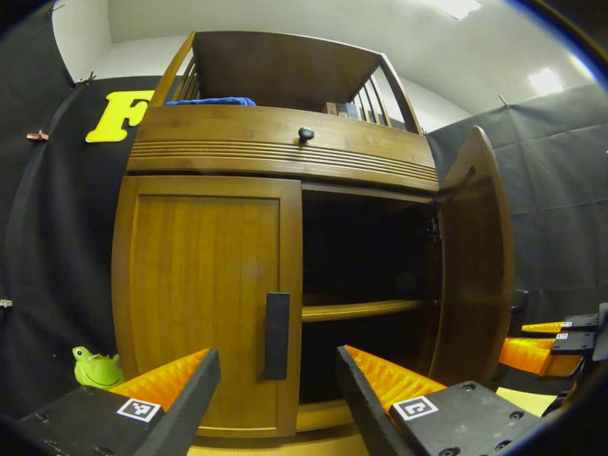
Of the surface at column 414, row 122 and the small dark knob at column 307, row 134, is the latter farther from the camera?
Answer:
No.
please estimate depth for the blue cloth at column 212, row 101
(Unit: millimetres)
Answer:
Roughly 403 mm from the viewpoint.
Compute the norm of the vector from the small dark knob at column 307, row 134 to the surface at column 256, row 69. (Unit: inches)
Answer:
I'd say 20.0 in.
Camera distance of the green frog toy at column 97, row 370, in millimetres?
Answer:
Maybe 271 mm.
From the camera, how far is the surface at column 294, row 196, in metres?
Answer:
About 0.364 m.
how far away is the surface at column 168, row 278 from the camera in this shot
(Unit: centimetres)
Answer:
Its depth is about 29.5 cm.
